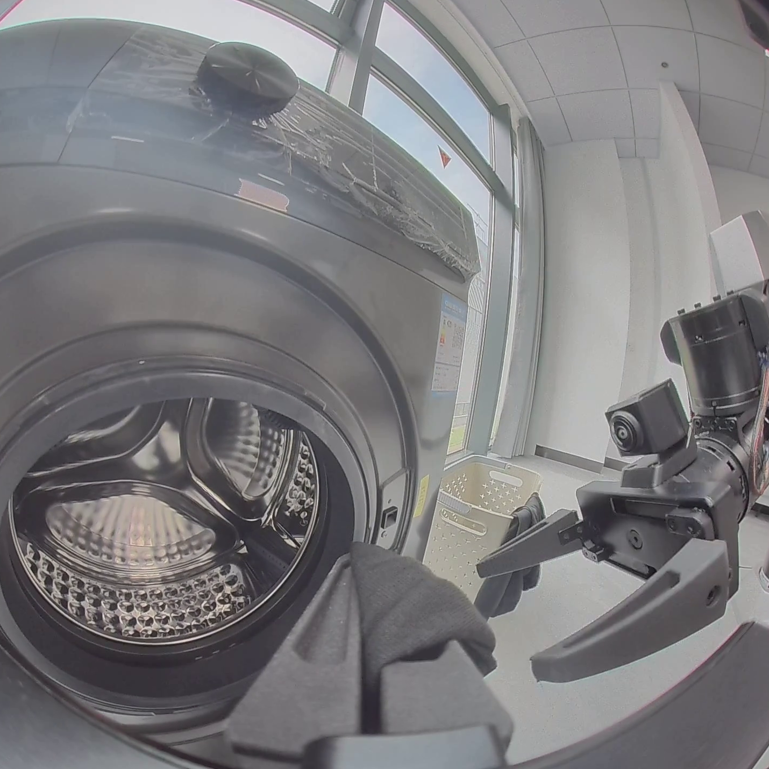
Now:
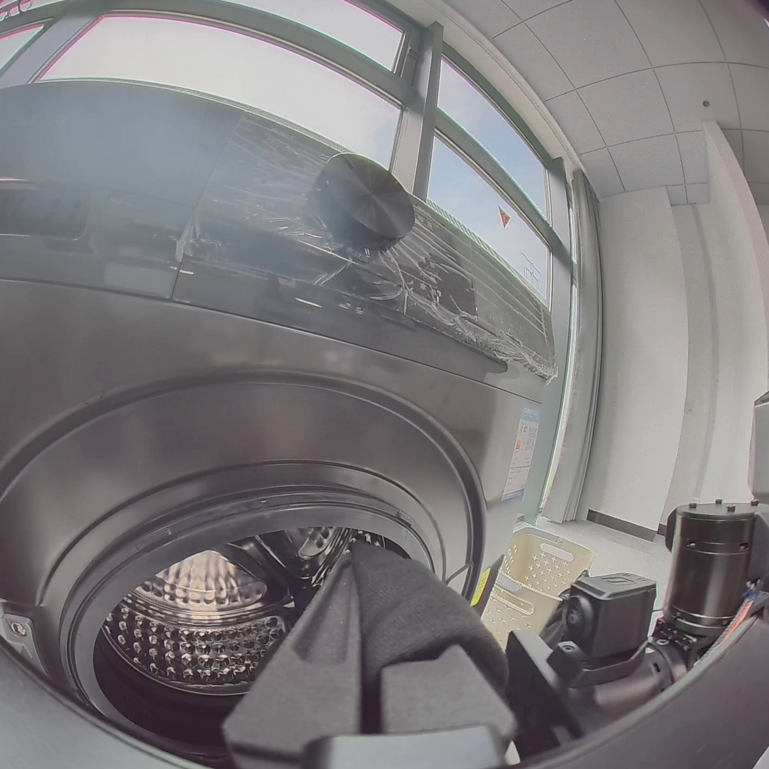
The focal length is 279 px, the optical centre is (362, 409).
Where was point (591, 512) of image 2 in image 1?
[539, 448]
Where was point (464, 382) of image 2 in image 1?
[368, 254]
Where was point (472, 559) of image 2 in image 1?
[408, 464]
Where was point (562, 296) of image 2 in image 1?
[504, 238]
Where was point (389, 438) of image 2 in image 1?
[284, 304]
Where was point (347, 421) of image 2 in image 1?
[232, 281]
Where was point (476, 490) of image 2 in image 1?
[401, 387]
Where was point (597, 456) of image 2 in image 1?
[541, 393]
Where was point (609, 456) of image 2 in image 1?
[553, 393]
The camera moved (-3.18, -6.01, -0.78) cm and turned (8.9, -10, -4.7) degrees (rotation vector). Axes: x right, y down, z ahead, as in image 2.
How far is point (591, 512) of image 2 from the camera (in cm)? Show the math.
Match in image 1: (539, 448)
Lens distortion: too large to triangulate
Estimated depth ≈ 175.5 cm
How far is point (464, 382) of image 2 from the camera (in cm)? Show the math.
Match in image 1: (368, 254)
Lens distortion: too large to triangulate
Estimated depth ≈ 20.6 cm
